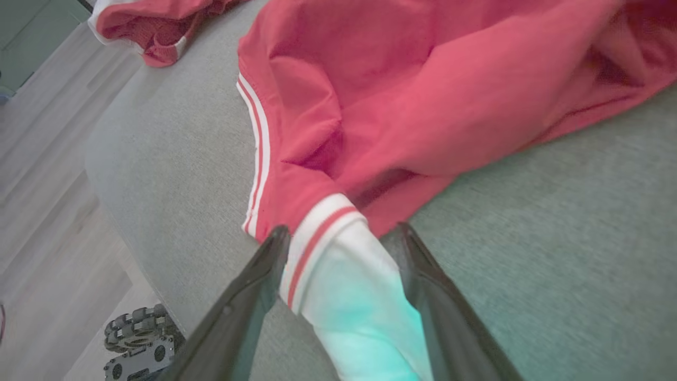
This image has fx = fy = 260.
Operator: distance from pixel x=228, y=105 to pixel x=338, y=54?
[A] 9.3 centimeters [B] 15.3 centimeters [C] 5.7 centimeters
Robot: [B] 15.3 centimeters
Operator: What's nearer the camera in this picture, pixel x=171, y=117 or pixel x=578, y=324?
[A] pixel x=171, y=117 [B] pixel x=578, y=324
Robot: [B] pixel x=578, y=324
Operator: How far from the camera would you say pixel x=219, y=201 is?
[A] 22.7 centimeters [B] 69.7 centimeters [C] 39.8 centimeters
Robot: [A] 22.7 centimeters
Operator: What's the range from the camera to pixel x=564, y=214?
[A] 12.8 centimeters [B] 46.3 centimeters [C] 88.0 centimeters [D] 24.3 centimeters
Robot: [A] 12.8 centimeters
